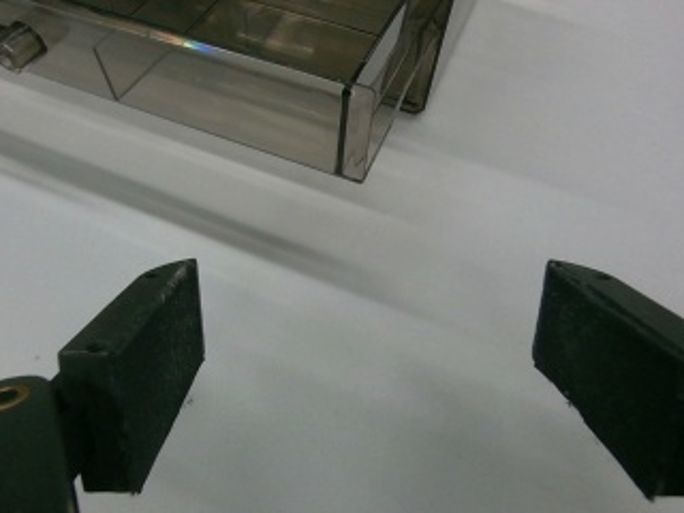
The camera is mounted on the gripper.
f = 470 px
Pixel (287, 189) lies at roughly 16.1 centimeters from the camera.
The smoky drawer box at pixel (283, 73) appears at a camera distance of 10.5 centimeters.
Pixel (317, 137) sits 11.6 centimeters from the camera.
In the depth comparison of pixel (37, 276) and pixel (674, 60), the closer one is pixel (37, 276).
